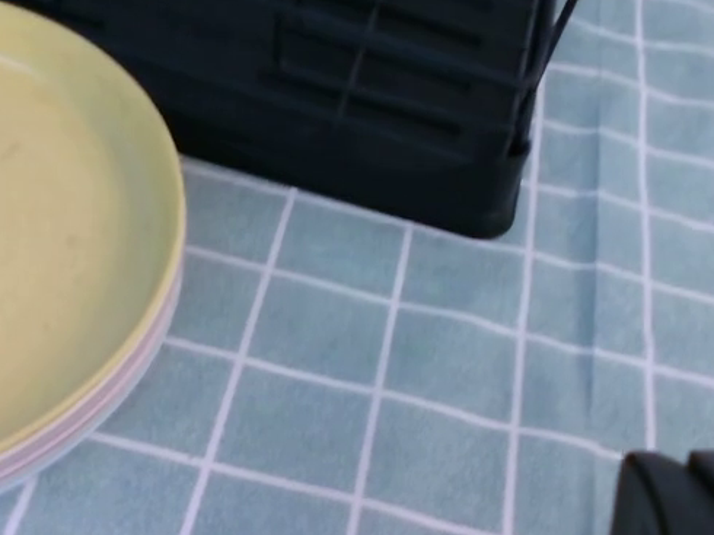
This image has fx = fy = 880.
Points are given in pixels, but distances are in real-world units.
est. distance point (687, 2) to point (341, 80): 0.219 meters
point (324, 363) z-depth: 0.301 meters
camera depth of point (427, 473): 0.285 meters
point (363, 508) depth value: 0.274 meters
point (687, 2) distance from viewpoint: 0.479 meters
distance camera to point (147, 438): 0.274 meters
distance point (324, 363) to point (147, 438): 0.064 meters
